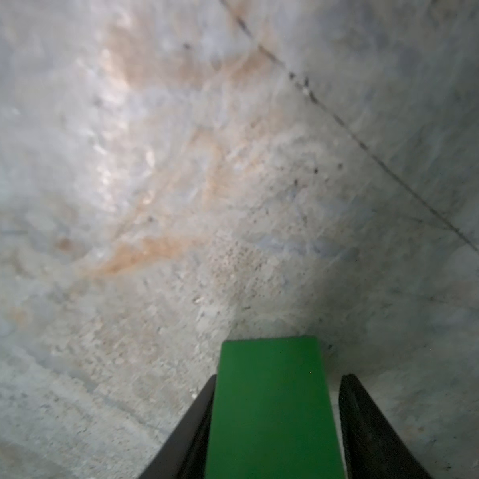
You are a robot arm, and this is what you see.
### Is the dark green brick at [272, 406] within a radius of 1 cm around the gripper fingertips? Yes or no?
No.

